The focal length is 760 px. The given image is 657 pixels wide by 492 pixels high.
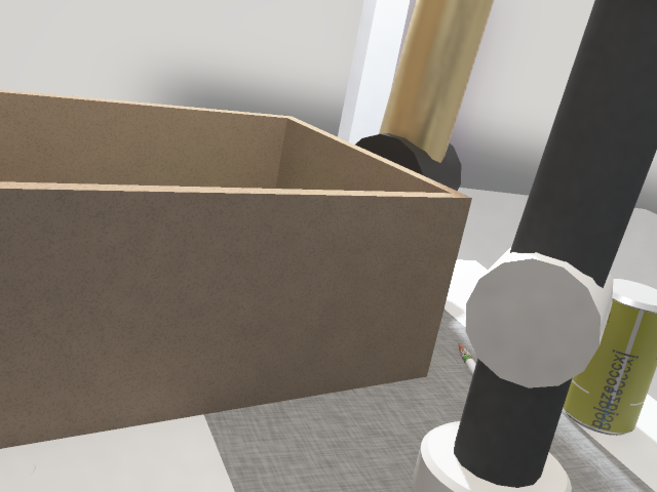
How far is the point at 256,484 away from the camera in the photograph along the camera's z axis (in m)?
0.494

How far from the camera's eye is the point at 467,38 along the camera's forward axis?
2.578ft

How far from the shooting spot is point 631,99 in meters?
0.402

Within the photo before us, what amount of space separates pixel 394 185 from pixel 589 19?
30.0 cm

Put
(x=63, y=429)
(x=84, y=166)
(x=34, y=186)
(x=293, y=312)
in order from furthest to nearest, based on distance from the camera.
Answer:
(x=84, y=166), (x=293, y=312), (x=63, y=429), (x=34, y=186)

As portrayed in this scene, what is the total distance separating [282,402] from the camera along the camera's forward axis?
598mm

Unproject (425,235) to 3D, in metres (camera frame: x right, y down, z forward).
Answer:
(0.079, -0.009, 0.620)

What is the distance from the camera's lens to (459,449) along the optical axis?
0.499 m

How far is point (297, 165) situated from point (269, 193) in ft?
1.026

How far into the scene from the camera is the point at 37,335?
468 millimetres

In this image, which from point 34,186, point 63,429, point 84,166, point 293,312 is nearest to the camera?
point 34,186

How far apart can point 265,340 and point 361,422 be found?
10.1cm

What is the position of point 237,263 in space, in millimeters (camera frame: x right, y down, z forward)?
(-63, 12, 529)

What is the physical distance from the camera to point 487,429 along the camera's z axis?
1.562 ft

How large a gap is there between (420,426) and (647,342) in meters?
0.199

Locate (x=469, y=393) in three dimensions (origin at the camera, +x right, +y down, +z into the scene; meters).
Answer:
(0.092, 0.096, 0.495)

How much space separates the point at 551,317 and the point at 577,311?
1.5 cm

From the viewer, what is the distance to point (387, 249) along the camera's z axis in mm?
603

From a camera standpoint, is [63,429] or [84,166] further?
[84,166]

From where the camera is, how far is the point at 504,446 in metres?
0.472

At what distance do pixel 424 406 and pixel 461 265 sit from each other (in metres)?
0.417

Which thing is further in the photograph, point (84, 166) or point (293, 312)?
point (84, 166)
